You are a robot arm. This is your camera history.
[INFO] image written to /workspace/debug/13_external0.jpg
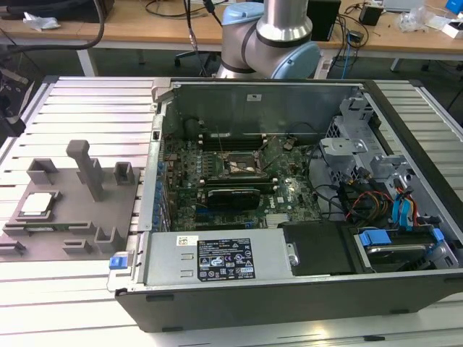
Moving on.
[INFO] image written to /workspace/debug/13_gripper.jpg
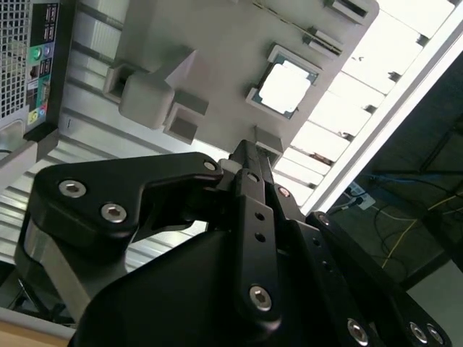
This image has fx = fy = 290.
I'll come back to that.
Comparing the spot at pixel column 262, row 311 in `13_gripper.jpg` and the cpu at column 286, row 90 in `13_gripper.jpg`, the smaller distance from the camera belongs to the spot at pixel column 262, row 311 in `13_gripper.jpg`.
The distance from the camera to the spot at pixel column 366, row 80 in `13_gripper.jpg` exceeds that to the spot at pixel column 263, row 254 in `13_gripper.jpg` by 23.2 cm.
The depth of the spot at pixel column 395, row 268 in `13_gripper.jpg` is 162.6 cm.
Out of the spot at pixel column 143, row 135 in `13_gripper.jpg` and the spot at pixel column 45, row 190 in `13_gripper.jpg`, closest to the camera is the spot at pixel column 45, row 190 in `13_gripper.jpg`.
